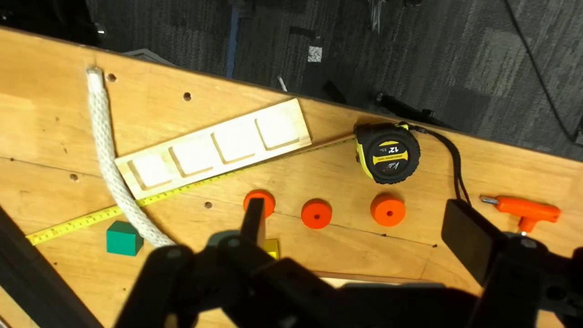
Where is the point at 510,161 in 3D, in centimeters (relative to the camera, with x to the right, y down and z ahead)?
(24.3, -0.5, 37.4)

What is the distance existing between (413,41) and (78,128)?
1076 mm

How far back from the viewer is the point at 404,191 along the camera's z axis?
0.39 meters

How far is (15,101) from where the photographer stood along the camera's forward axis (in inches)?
14.42

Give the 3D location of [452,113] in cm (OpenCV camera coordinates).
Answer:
(58.1, -19.3, 122.0)

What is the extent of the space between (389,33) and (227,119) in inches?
37.53

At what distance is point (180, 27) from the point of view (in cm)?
117.1

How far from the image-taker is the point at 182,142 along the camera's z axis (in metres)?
0.37

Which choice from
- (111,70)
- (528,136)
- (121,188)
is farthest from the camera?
(528,136)

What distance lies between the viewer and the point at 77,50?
343 millimetres

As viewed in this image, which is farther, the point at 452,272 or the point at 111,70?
the point at 452,272

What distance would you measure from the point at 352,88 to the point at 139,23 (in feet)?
2.57

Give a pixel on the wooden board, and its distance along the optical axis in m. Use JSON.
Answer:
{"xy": [212, 150], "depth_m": 0.373}

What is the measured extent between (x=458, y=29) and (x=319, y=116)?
1.00 meters

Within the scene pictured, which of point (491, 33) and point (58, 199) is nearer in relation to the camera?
point (58, 199)

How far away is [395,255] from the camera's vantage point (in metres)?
0.42

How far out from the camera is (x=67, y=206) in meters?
0.41

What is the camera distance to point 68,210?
0.41m
